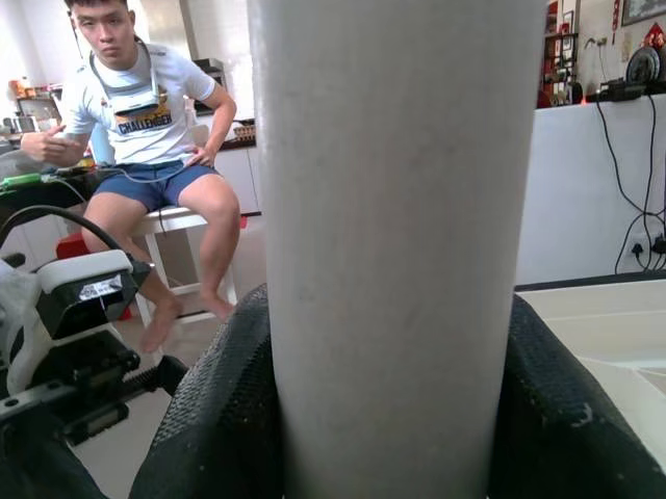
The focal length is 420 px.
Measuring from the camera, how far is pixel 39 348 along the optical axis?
23.5 cm

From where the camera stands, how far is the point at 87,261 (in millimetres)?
245

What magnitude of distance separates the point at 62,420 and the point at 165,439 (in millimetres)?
241

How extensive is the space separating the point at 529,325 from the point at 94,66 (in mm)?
1545

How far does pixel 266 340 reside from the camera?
66 mm

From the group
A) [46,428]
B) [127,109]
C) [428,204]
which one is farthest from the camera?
[127,109]

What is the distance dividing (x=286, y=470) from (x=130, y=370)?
0.246 m

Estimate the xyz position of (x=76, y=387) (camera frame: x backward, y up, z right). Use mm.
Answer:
(-250, -84, -153)

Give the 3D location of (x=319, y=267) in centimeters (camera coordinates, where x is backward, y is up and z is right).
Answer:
(-5.4, -0.3, -0.1)

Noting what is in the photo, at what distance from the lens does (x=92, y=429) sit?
259mm

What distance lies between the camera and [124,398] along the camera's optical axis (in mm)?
276

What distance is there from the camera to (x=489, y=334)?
57 millimetres

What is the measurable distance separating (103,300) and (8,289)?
0.049 meters

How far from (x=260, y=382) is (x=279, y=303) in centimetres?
1.2

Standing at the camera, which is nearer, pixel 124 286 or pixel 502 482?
pixel 502 482

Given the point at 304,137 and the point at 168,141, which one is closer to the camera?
the point at 304,137

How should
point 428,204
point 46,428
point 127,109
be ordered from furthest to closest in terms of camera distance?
point 127,109 → point 46,428 → point 428,204

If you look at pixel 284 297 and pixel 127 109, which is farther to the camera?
pixel 127 109

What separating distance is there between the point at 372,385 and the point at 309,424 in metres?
0.012

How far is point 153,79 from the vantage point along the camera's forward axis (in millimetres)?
1333

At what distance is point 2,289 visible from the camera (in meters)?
0.230

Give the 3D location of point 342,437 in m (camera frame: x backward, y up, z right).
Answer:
(-0.057, -0.026, 0.002)

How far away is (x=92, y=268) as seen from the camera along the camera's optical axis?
243mm
